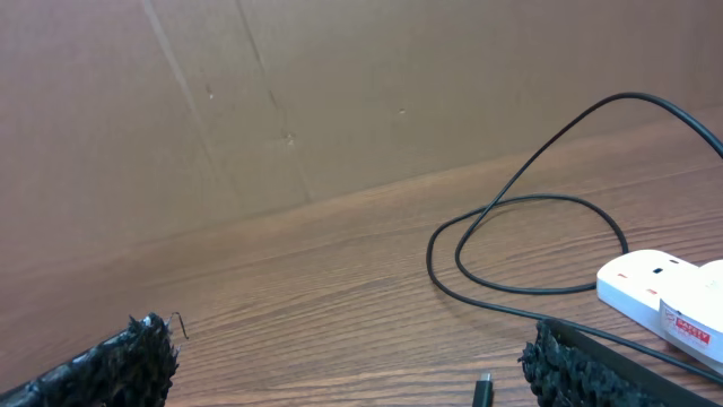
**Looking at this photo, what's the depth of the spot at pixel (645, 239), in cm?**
34.8 centimetres

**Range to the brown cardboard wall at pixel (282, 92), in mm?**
588 millimetres

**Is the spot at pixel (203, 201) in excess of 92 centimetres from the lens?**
No

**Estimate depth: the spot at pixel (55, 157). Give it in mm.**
662 millimetres

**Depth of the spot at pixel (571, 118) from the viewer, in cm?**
56.8 centimetres

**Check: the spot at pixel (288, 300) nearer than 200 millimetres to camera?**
No

